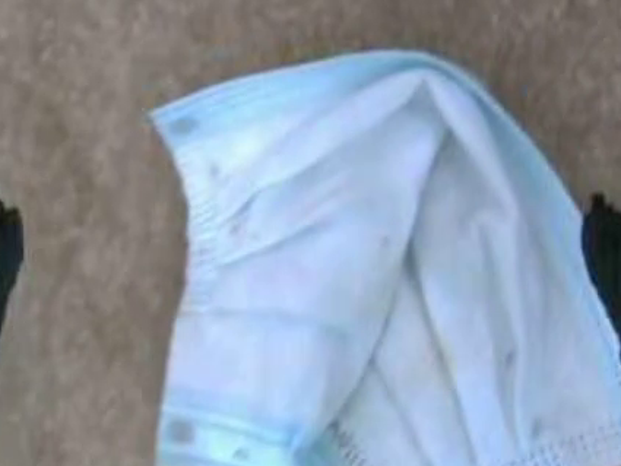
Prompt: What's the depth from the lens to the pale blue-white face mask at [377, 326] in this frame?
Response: Maybe 19.2cm.

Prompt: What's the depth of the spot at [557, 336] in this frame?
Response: Maybe 18.5cm.

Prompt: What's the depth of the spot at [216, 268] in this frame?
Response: Maybe 20.0cm.

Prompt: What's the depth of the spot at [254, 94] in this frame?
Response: Maybe 19.8cm.

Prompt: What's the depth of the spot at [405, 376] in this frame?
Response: Maybe 19.2cm.

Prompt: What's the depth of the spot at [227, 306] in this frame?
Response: Maybe 19.8cm.

